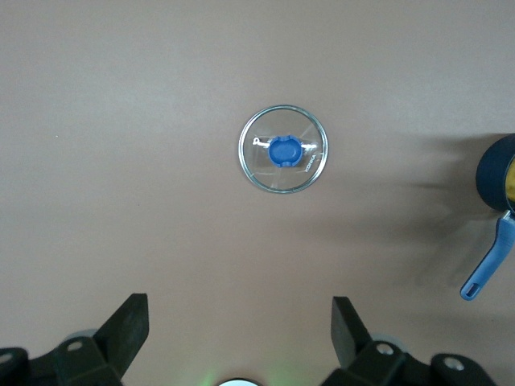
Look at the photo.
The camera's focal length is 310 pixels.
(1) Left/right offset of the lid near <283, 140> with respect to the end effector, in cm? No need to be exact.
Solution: 5cm to the right.
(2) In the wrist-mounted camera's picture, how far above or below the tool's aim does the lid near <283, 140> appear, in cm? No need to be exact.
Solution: 13cm up.
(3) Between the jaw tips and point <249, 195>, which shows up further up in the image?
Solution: Point <249, 195>.
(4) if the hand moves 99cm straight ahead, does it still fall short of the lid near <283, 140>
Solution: No.
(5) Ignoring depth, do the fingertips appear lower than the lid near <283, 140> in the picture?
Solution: Yes.
